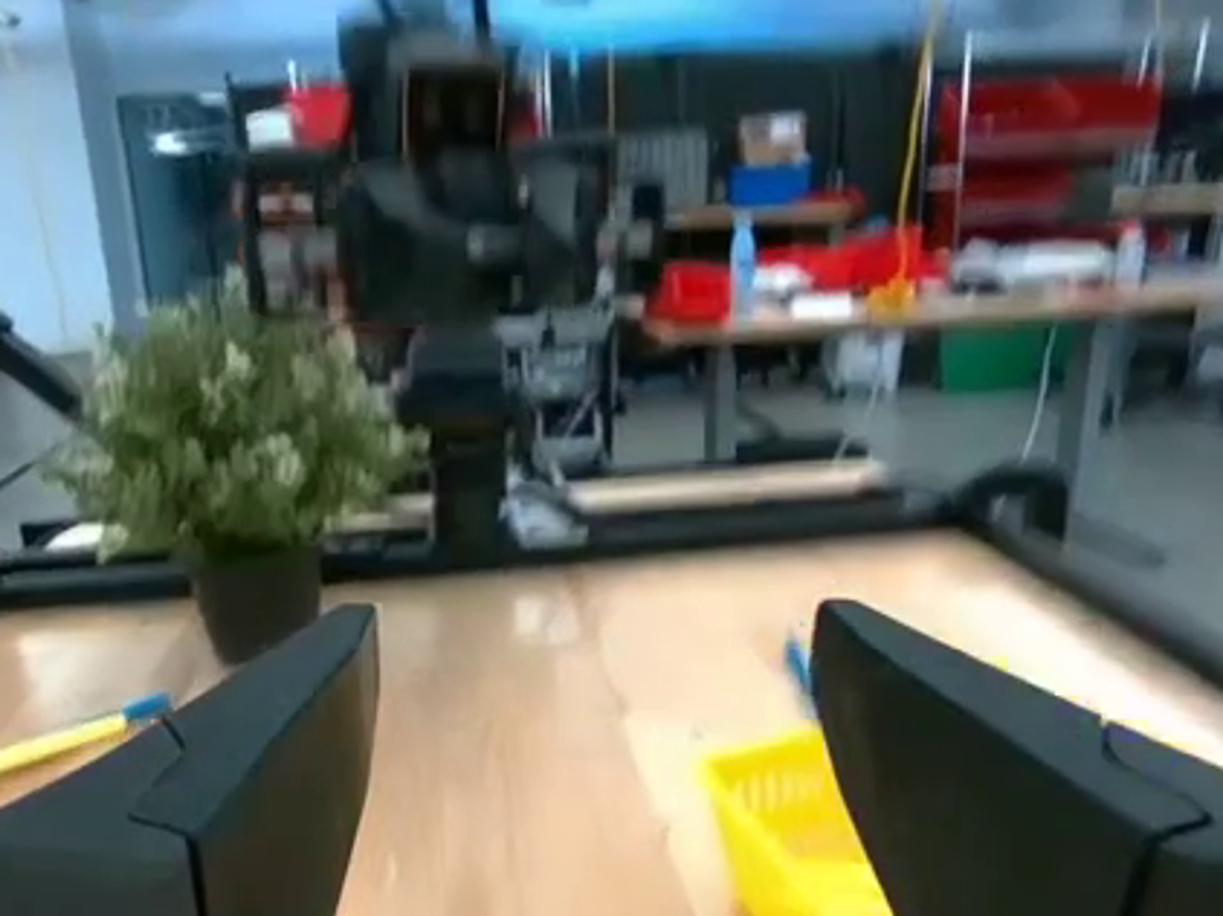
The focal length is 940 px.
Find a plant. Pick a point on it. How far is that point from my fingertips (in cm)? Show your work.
Where the fingertips would meet: at (594, 638), depth ~ 10.9 cm
Plant: at (244, 444), depth ~ 48.7 cm
Ahead = object depth - fingertip depth = 48.7 - 10.9 = 37.8 cm
Right of the fingertips ~ -14.5 cm
Down from the fingertips ~ -3.6 cm
Distance = sqrt(ahead**2 + right**2 + down**2) = sqrt(37.8**2 + (-14.5)**2 + (-3.6)**2) = 40.6 cm
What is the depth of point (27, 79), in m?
4.508
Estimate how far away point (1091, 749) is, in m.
0.068
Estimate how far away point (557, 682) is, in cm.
52.0
